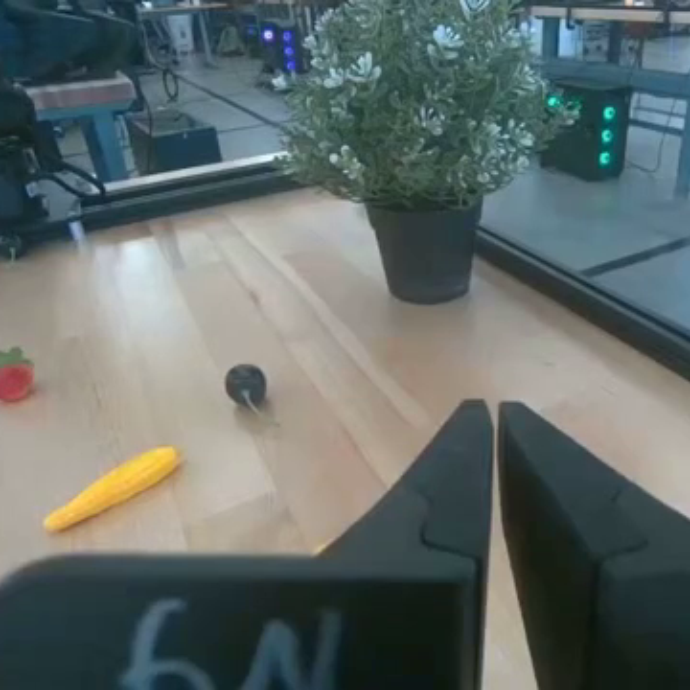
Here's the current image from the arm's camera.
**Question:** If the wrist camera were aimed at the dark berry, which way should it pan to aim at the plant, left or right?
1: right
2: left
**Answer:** 1: right

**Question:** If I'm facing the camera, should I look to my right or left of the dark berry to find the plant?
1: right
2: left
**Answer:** 2: left

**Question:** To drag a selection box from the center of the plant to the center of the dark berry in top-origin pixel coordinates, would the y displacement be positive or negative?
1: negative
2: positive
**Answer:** 2: positive

